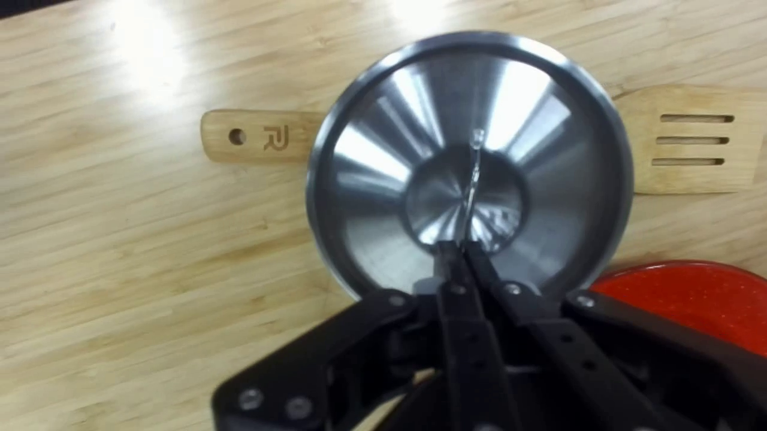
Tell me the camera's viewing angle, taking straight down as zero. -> Roughly 18°.
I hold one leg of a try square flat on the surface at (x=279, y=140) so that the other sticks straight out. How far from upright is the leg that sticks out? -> Roughly 3°.
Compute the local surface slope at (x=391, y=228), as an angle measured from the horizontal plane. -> Roughly 12°.
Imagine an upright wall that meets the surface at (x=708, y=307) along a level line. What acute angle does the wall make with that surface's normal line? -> Roughly 16°.
